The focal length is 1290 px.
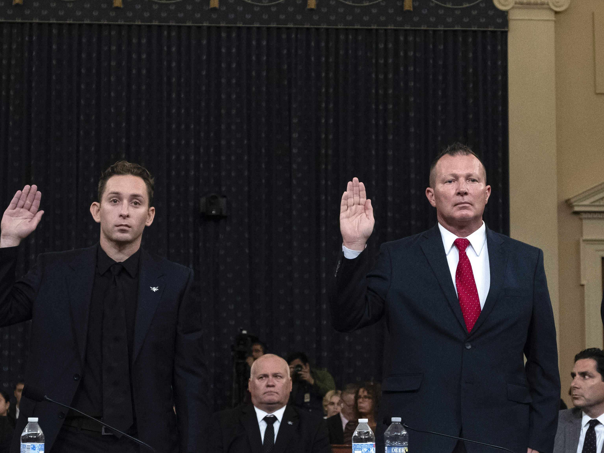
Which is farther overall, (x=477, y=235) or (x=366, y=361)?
(x=366, y=361)

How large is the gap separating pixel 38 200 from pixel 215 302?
7790 mm

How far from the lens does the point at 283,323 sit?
11131 mm

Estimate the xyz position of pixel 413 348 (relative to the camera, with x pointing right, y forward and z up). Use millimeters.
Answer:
(287, 3354, -316)

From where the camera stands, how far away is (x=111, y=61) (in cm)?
1127

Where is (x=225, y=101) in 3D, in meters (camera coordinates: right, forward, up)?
(-0.68, 11.41, 1.11)

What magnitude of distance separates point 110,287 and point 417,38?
8418mm

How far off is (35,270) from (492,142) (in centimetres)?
834

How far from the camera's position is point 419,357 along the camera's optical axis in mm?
3339

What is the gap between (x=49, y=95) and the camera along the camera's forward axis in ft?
36.7

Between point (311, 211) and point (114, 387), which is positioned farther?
point (311, 211)

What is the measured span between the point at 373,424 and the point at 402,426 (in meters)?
4.71

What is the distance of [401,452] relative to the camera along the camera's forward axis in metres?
3.08

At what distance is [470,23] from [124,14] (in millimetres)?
3029

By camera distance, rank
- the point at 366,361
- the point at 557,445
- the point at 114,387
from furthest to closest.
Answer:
the point at 366,361
the point at 557,445
the point at 114,387

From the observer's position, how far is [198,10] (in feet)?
37.0

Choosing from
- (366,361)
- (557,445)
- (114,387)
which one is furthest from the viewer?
(366,361)

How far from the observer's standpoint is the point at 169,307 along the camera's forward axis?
3.43 meters

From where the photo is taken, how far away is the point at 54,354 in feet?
11.1

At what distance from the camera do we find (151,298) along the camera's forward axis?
135 inches

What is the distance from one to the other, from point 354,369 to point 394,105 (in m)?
2.38

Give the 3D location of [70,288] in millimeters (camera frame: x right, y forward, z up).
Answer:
(-621, 3441, -166)

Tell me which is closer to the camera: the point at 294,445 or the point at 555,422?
the point at 555,422
